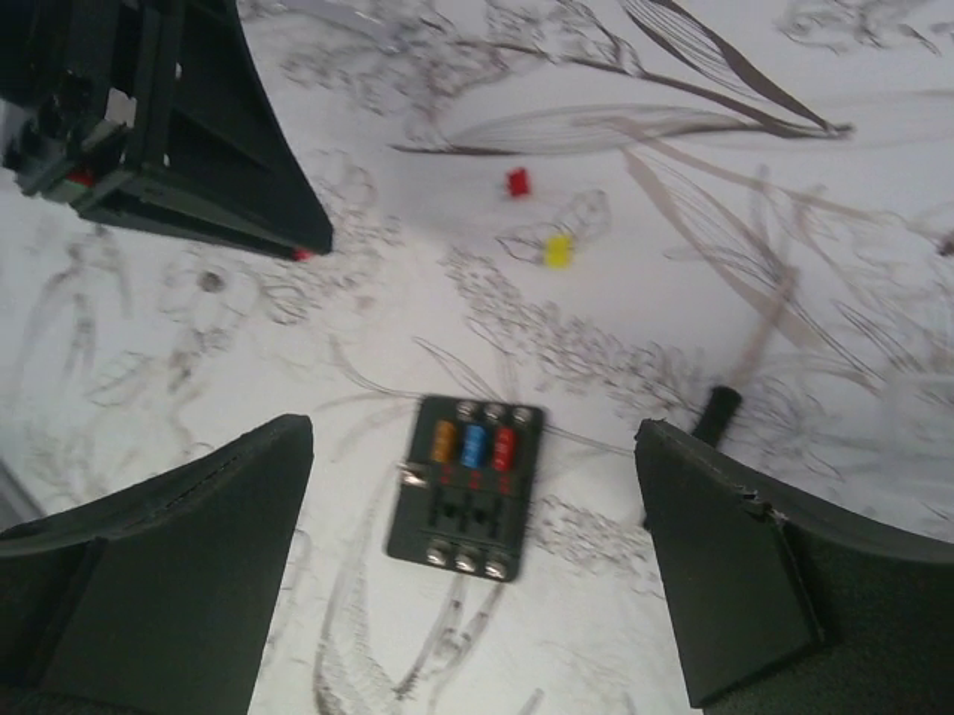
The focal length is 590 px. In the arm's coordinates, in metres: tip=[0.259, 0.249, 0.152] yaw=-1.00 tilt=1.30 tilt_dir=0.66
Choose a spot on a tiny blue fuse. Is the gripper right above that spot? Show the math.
Tiny blue fuse: pixel (474, 438)
Spot straight below the gripper: (562, 516)
Offset right in the picture ~ -0.035 m
Offset up in the picture ~ 0.033 m
Picture right, in the arm's axes = (cos(yaw), sin(yaw)) = (cos(-1.00), sin(-1.00)) = (0.540, -0.841)
Picture up, in the arm's axes = (-sin(yaw), cos(yaw)) = (0.841, 0.540)
Move = offset right * picture right + offset up * picture up = -0.035 * (0.540, -0.841) + 0.033 * (0.841, 0.540) = (0.009, 0.047) m
Goal = tip + move = (0.259, 0.249) + (0.009, 0.047) = (0.268, 0.296) m
Length of the move = sqrt(0.009**2 + 0.047**2) = 0.048 m
Lined up (within 0.02 m)? 0.048 >= 0.02, so no
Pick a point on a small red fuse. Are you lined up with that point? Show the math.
Small red fuse: pixel (517, 179)
Spot straight below the gripper: (562, 516)
Offset right in the picture ~ -0.015 m
Offset up in the picture ~ 0.200 m
Picture right, in the arm's axes = (cos(yaw), sin(yaw)) = (cos(-1.00), sin(-1.00)) = (0.540, -0.841)
Picture up, in the arm's axes = (-sin(yaw), cos(yaw)) = (0.841, 0.540)
Move = offset right * picture right + offset up * picture up = -0.015 * (0.540, -0.841) + 0.200 * (0.841, 0.540) = (0.160, 0.121) m
Goal = tip + move = (0.259, 0.249) + (0.160, 0.121) = (0.419, 0.370) m
Length of the move = sqrt(0.160**2 + 0.121**2) = 0.201 m
Lined up (within 0.02 m)? 0.201 >= 0.02, so no
